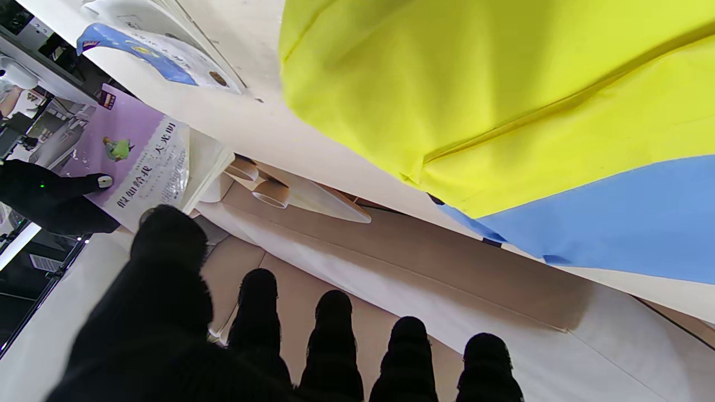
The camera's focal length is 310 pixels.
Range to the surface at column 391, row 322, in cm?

~53.4 cm.

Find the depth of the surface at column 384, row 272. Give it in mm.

~548 mm.

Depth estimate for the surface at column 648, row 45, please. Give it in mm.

~109 mm.

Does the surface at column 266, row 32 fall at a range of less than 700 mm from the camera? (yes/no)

Yes.

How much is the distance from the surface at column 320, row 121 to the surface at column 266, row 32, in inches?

~6.1 in.

